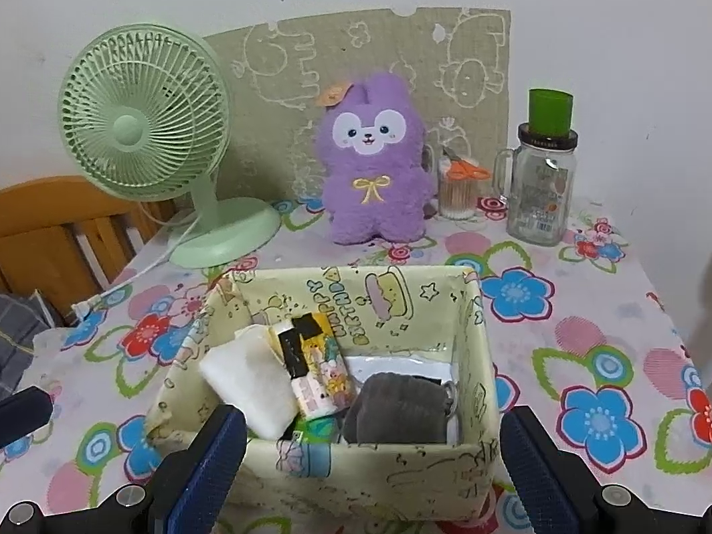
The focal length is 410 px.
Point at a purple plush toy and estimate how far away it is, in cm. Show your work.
Position in the image: (372, 160)
Endpoints: (323, 164), (422, 154)
Apparent span = √((422 − 323)² + (164 − 154)²) = 100 px
True span ≈ 12.4 cm
Distance from the camera = focal length × true span ÷ apparent span = 410 × 12.4 ÷ 100 = 50.8 cm
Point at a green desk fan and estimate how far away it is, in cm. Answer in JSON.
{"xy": [145, 114], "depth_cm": 34.1}
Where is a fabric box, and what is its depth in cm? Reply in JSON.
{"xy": [375, 467], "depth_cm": 18.7}
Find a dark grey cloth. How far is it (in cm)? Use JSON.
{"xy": [397, 412], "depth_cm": 25.7}
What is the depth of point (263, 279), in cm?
31.0
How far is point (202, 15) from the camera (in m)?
0.45
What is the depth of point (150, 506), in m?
0.07
